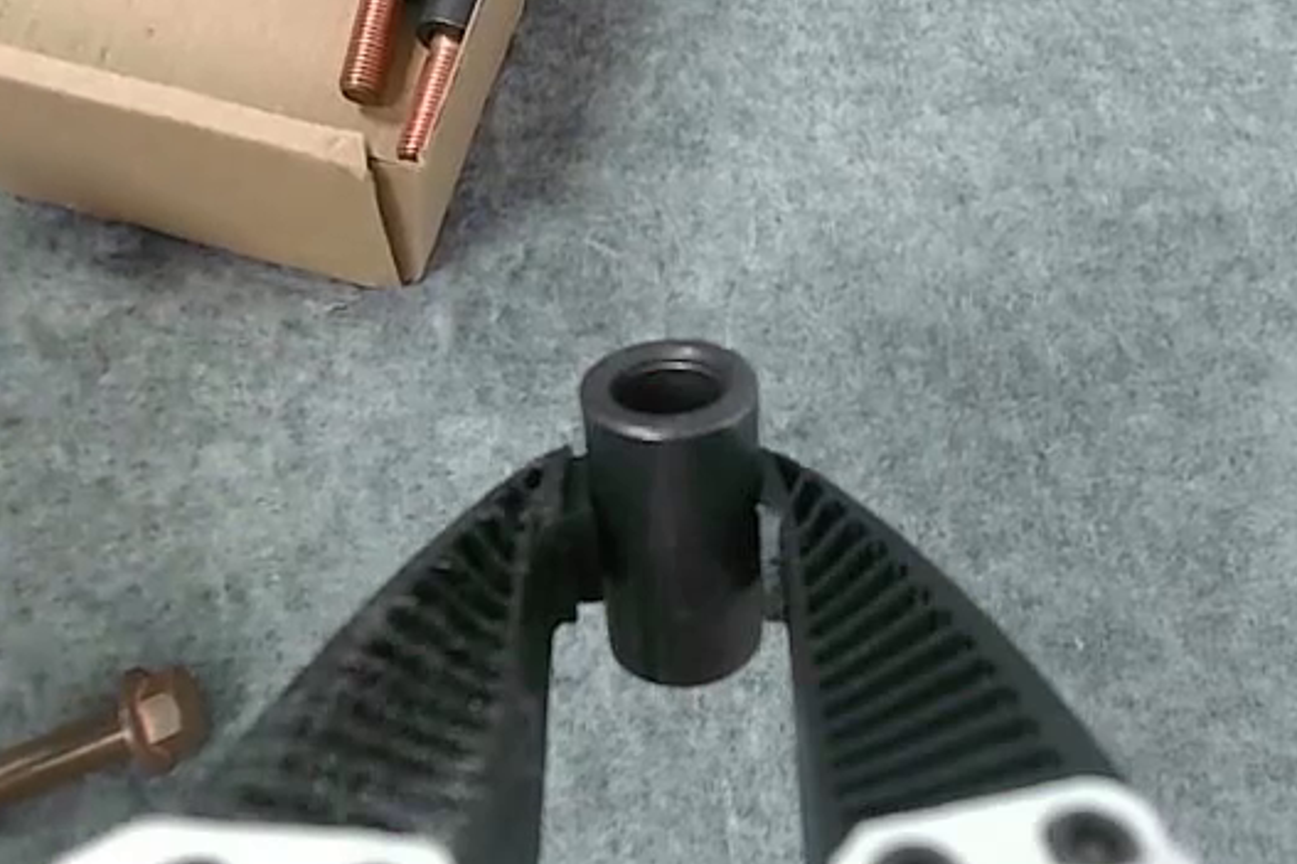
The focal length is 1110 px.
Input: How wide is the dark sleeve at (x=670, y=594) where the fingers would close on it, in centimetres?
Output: 1.8
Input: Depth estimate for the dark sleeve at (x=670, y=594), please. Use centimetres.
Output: 12.7
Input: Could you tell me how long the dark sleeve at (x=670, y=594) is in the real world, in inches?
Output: 1.6
